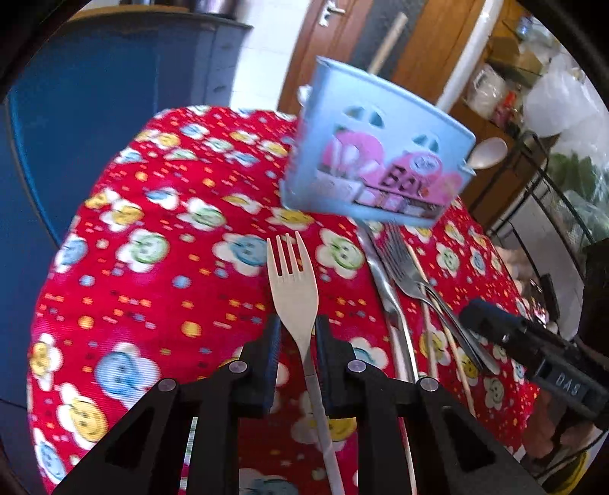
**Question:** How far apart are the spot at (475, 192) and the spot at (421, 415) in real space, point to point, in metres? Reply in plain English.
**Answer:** A string stretched from the spot at (475, 192) to the spot at (421, 415) would measure 1.031 metres.

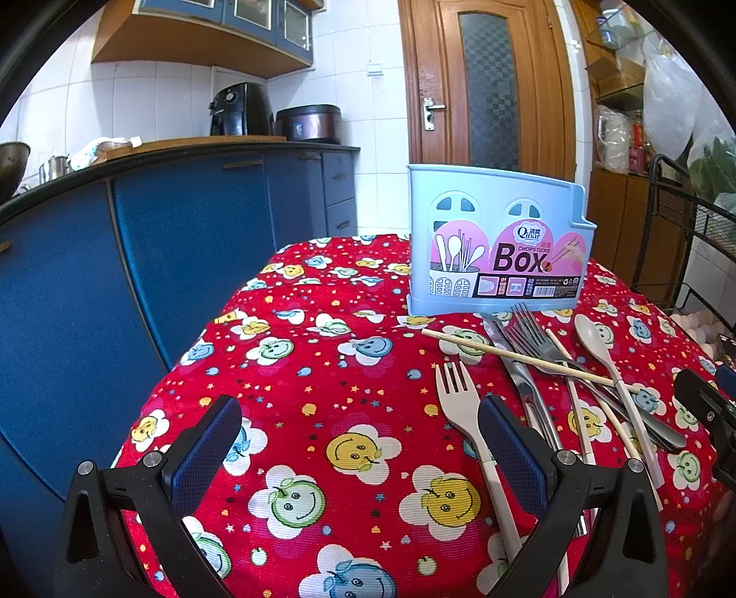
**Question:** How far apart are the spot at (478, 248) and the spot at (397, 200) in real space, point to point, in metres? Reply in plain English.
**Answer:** A string stretched from the spot at (478, 248) to the spot at (397, 200) would measure 1.293 metres.

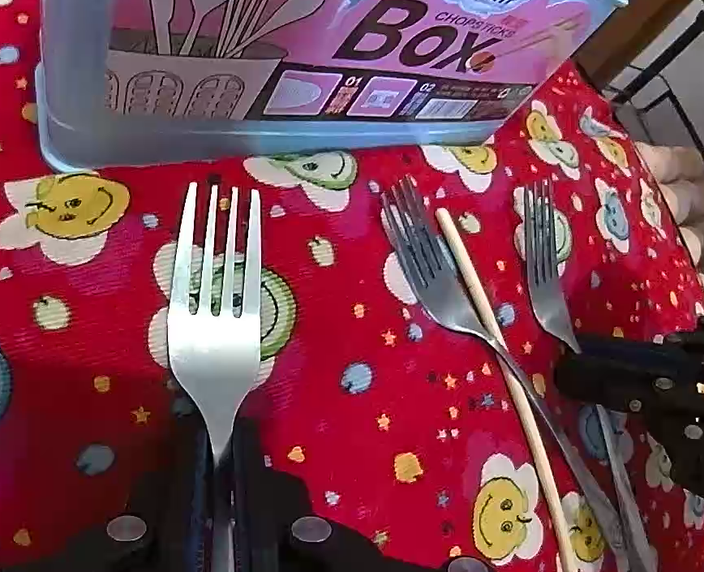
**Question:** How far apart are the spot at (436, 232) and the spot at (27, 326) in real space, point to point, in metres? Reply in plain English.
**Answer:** A string stretched from the spot at (436, 232) to the spot at (27, 326) would measure 0.135 metres.

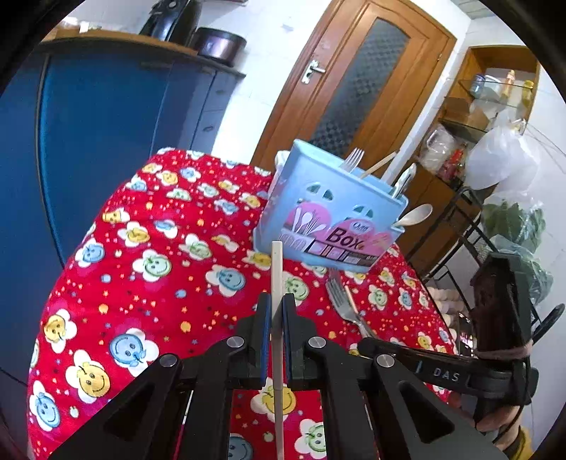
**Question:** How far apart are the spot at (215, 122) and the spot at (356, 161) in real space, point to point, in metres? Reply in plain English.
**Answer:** A string stretched from the spot at (215, 122) to the spot at (356, 161) would measure 1.207 metres.

